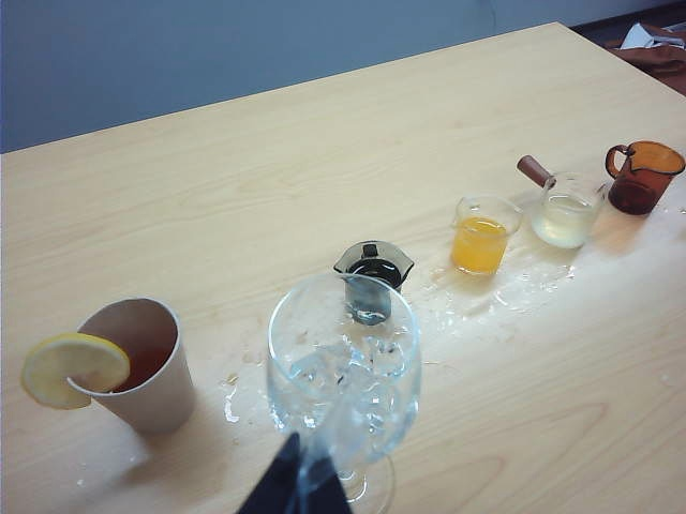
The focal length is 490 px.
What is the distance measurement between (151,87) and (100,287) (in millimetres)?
1319

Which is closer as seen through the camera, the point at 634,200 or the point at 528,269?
the point at 528,269

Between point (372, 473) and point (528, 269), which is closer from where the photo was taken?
point (372, 473)

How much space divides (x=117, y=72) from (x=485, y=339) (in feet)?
4.943

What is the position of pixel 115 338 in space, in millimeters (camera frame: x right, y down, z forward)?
(-175, 60, 361)

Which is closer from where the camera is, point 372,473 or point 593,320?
point 372,473

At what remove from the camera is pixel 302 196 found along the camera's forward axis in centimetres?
56.5

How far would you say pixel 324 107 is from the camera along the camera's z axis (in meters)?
0.687

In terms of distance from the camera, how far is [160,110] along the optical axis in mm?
1648

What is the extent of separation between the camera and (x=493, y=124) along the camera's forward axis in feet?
2.169

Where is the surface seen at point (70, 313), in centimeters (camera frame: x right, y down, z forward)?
(-26.3, 5.1, 45.6)

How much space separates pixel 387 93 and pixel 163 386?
1.756ft

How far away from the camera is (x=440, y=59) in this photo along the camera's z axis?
0.778 metres

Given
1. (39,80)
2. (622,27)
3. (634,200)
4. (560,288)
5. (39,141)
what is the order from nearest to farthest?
(560,288) < (634,200) < (39,80) < (39,141) < (622,27)

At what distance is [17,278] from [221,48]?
135.2 cm

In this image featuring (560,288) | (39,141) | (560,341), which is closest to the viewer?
(560,341)

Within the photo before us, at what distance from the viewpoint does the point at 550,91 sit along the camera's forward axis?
2.350 feet

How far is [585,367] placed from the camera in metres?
0.421

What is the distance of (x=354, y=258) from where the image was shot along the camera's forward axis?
0.434 meters

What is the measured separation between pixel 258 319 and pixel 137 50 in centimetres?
137.5

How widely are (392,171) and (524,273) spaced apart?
20.3 centimetres

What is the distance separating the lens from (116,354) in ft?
1.064

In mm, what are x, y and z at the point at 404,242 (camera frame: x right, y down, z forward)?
(56, -17, 518)
